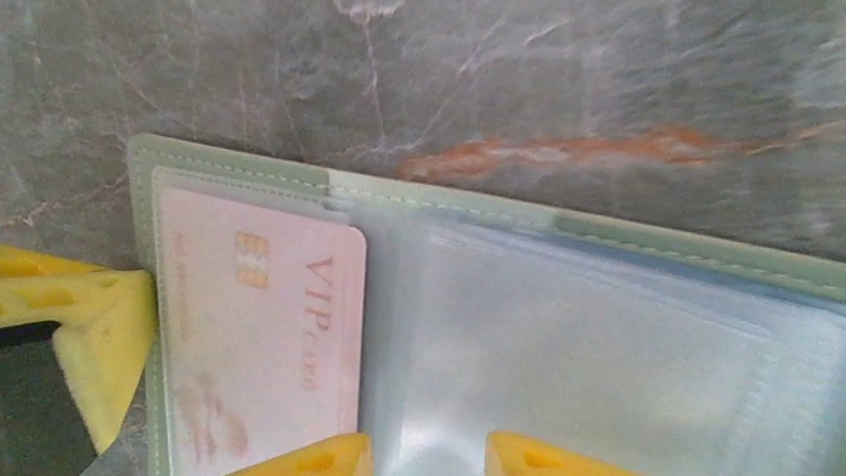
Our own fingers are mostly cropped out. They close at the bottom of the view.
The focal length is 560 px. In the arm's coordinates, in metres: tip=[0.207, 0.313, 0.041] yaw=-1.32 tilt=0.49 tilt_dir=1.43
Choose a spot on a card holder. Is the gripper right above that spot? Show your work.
Card holder: at (701, 363)
Where the gripper would land: (475, 397)
Gap right in the image ~ 0.039 m
Gap up in the image ~ 0.016 m
Image right, in the arm's axes = (cos(yaw), sin(yaw)) = (cos(-1.32), sin(-1.32)) = (0.248, -0.969)
Image up, in the arm's axes = (-sin(yaw), cos(yaw)) = (0.969, 0.248)
Move = gap right * image right + gap up * image up = 0.039 * (0.248, -0.969) + 0.016 * (0.969, 0.248) = (0.025, -0.034) m
Target = tip + move = (0.207, 0.313) + (0.025, -0.034) = (0.232, 0.279) m
Distance to move = sqrt(0.025**2 + (-0.034)**2) = 0.042 m
Lined up (within 0.02 m)? 0.042 >= 0.02, so no
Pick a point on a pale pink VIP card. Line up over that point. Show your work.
Pale pink VIP card: at (263, 284)
Where the gripper would land: (475, 397)
Gap right in the image ~ -0.047 m
Gap up in the image ~ 0.018 m
Image right, in the arm's axes = (cos(yaw), sin(yaw)) = (cos(-1.32), sin(-1.32)) = (0.248, -0.969)
Image up, in the arm's axes = (-sin(yaw), cos(yaw)) = (0.969, 0.248)
Move = gap right * image right + gap up * image up = -0.047 * (0.248, -0.969) + 0.018 * (0.969, 0.248) = (0.006, 0.050) m
Target = tip + move = (0.207, 0.313) + (0.006, 0.050) = (0.213, 0.363) m
Distance to move = sqrt(0.006**2 + 0.050**2) = 0.050 m
Lined up already (within 0.02 m)? 0.050 >= 0.02, so no
